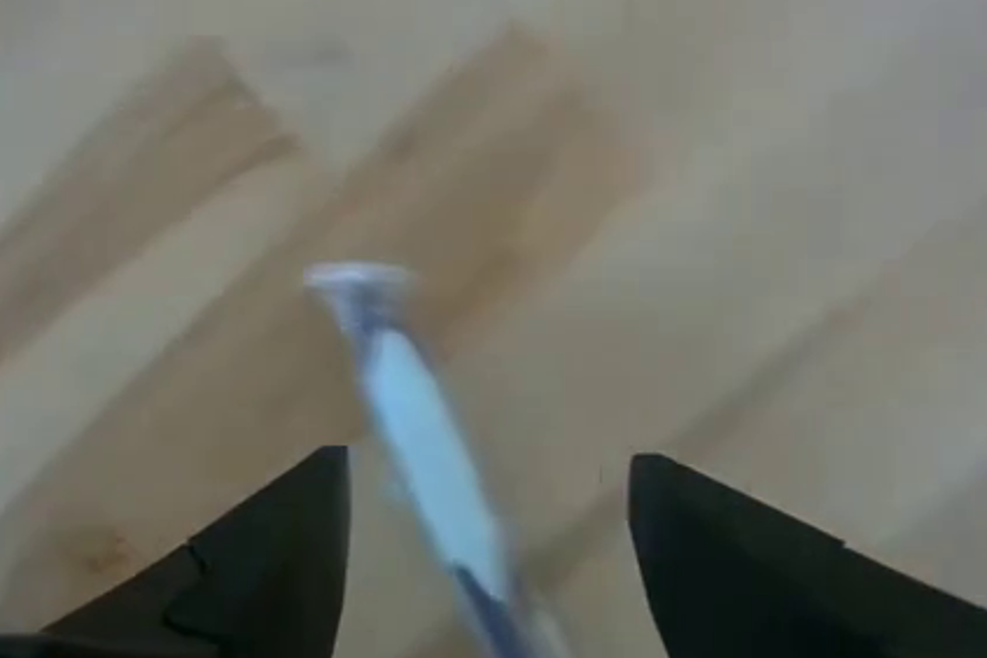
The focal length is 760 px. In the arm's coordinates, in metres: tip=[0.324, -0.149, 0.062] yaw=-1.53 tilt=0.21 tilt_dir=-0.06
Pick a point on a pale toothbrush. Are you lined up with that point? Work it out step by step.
Pale toothbrush: at (428, 449)
Spot straight below the gripper: (465, 406)
Gap right in the image ≈ -0.007 m
Gap up in the image ≈ -0.009 m
Image right, in the arm's axes = (cos(yaw), sin(yaw)) = (cos(-1.53), sin(-1.53)) = (0.041, -0.999)
Image up, in the arm's axes = (-sin(yaw), cos(yaw)) = (0.999, 0.041)
Move = gap right × image right + gap up × image up = -0.007 × (0.041, -0.999) + (-0.009) × (0.999, 0.041) = (-0.009, 0.007) m
Target = tip + move = (0.324, -0.149) + (-0.009, 0.007) = (0.315, -0.142) m
Distance to move = √((-0.009)² + 0.007²) = 0.011 m
Lined up (within 0.02 m)? 0.011 < 0.02, so yes
